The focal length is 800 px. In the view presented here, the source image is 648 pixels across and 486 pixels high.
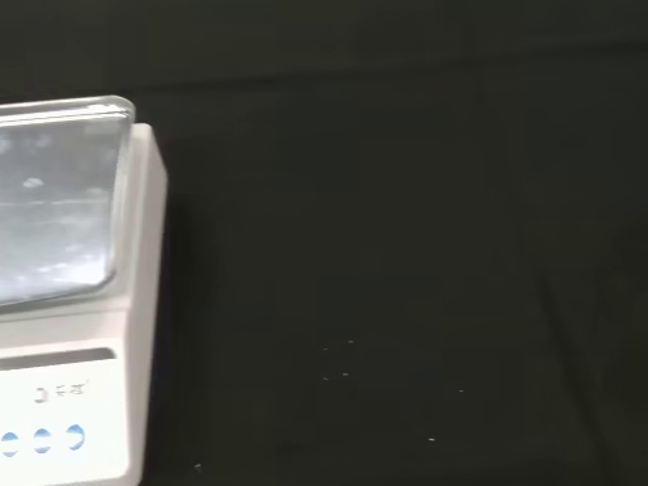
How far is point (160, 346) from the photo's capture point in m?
0.481

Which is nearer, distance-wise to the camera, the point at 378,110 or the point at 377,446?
the point at 377,446

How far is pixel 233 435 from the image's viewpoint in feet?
1.442

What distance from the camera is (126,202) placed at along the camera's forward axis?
46.8 cm

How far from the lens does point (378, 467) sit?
42.2 cm

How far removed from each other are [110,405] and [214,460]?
6.3 centimetres

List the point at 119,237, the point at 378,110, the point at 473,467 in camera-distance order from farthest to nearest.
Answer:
the point at 378,110 → the point at 119,237 → the point at 473,467

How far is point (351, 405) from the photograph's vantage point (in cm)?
44.7

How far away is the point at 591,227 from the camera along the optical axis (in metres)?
0.524

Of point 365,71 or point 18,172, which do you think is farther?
point 365,71

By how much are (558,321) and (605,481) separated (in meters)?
0.102

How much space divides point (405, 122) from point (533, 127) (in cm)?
9.5

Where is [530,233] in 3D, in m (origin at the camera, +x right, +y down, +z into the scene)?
(0.137, -0.006, 0.524)

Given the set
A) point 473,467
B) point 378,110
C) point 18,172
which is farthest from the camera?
point 378,110

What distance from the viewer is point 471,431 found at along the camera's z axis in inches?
17.02

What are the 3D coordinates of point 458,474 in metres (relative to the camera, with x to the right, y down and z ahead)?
(0.071, 0.122, 0.417)

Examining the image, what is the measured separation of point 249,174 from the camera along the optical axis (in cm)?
57.4

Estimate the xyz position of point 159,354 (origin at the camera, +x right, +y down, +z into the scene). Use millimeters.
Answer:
(-97, 66, 477)

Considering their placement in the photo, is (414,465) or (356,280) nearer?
(414,465)

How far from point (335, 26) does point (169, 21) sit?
0.143 metres

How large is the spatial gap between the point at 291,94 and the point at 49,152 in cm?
20.6

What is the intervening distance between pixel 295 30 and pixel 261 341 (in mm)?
317

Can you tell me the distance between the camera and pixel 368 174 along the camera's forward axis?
0.568 m
